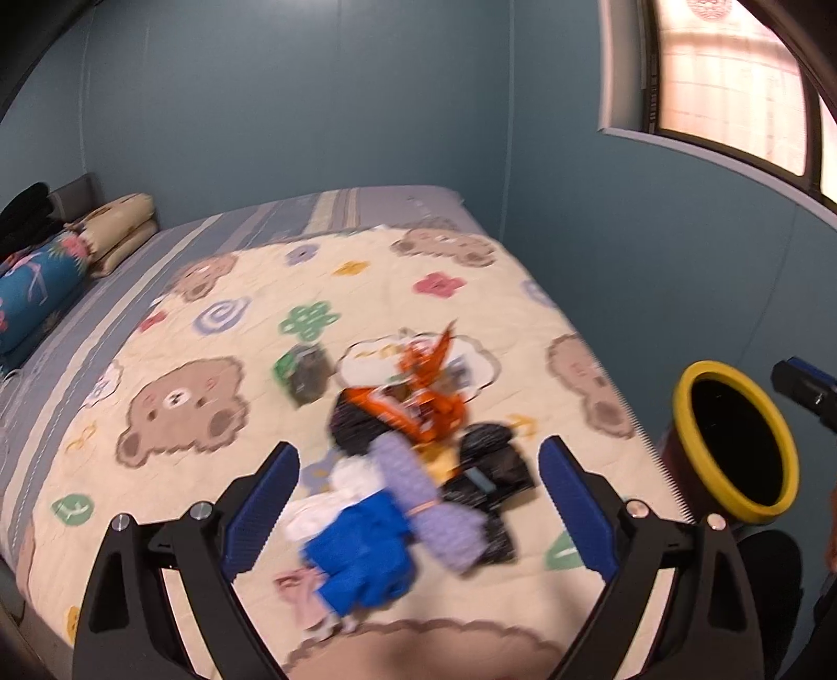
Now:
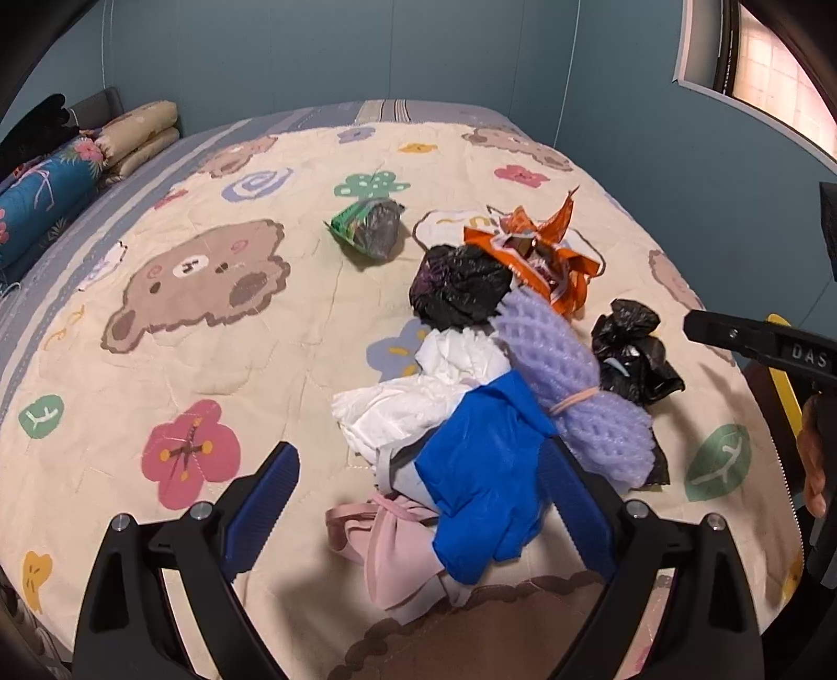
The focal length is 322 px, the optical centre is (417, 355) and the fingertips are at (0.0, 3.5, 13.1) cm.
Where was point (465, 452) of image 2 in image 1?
[335, 545]
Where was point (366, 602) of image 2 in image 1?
[295, 627]
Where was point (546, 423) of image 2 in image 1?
[399, 524]
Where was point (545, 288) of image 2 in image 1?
[411, 425]
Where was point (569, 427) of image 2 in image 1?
[415, 526]
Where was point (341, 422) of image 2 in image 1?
[282, 523]
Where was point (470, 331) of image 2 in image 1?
[364, 458]
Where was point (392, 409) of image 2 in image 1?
[310, 516]
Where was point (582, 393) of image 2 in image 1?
[423, 505]
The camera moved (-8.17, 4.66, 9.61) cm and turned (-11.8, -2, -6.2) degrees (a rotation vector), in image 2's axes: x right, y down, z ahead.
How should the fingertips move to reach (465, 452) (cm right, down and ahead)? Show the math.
Same point in image 1: (335, 545)
Lens distortion: too large to triangulate
Depth by eye ≈ 12.0 cm
Right of the camera ≈ 1.8 cm
Down from the camera ≈ 3.8 cm
From the fingertips = (right, down, depth) − fingertips = (1.8, 3.8, 12.0) − (0.0, 3.5, 13.1) = (1.8, 0.3, -1.1) cm
If I closed now, would that point be between the fingertips? yes
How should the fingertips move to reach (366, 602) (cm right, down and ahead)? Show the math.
Same point in image 1: (295, 627)
Lens distortion: too large to triangulate
Depth by eye ≈ 11.6 cm
Right of the camera ≈ -2.4 cm
Down from the camera ≈ 11.5 cm
From the fingertips = (right, down, depth) − fingertips = (-2.4, 11.5, 11.6) − (0.0, 3.5, 13.1) = (-2.4, 8.0, -1.5) cm
If I closed now, would that point be between the fingertips? no
